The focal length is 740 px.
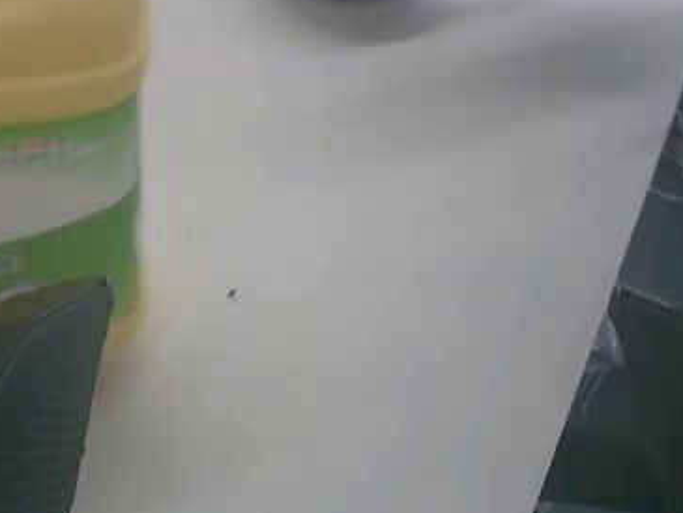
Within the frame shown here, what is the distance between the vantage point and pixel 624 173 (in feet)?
1.439

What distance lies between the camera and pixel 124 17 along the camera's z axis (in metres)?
0.173

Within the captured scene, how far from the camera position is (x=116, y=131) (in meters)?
0.189

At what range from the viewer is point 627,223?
1.358 ft
